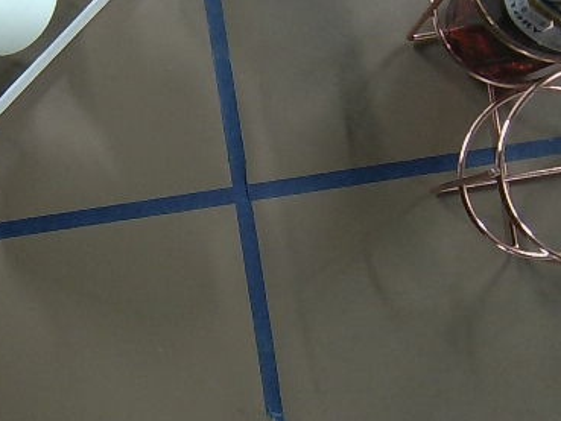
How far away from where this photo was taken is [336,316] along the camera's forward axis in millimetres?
415

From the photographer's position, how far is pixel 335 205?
0.416 m

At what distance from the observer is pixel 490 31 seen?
31.9cm

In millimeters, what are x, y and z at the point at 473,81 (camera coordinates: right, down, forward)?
(111, -74, 419)

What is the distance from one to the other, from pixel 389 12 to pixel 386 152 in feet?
0.264

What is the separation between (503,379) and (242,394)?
0.154 m

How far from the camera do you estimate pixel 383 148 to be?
1.369ft

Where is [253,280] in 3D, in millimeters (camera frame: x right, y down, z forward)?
(-16, 41, 414)

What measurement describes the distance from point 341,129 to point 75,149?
0.156 meters

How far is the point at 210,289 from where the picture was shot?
41.3 cm

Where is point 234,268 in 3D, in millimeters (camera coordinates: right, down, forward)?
(-27, 34, 414)

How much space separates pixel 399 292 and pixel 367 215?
0.049 metres

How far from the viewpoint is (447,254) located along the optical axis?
1.371ft

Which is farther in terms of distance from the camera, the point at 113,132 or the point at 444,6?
the point at 113,132

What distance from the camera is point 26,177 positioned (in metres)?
0.411

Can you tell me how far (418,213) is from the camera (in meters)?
0.418

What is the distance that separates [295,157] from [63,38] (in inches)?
5.92

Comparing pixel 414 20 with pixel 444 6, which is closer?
pixel 444 6

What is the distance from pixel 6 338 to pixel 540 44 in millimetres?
324

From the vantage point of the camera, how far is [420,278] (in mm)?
417
